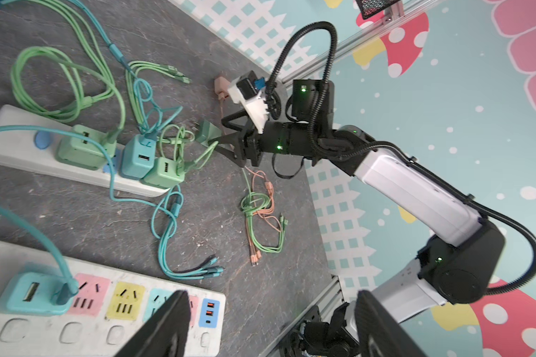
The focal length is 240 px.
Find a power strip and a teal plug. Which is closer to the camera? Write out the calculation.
Power strip: at (81, 328), depth ≈ 23.3 cm
Teal plug: at (37, 294), depth ≈ 18.5 cm
Comparison: 18.5 < 23.3
Answer: teal plug
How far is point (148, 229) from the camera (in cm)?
34.6
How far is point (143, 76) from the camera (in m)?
0.409
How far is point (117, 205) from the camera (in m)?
0.320
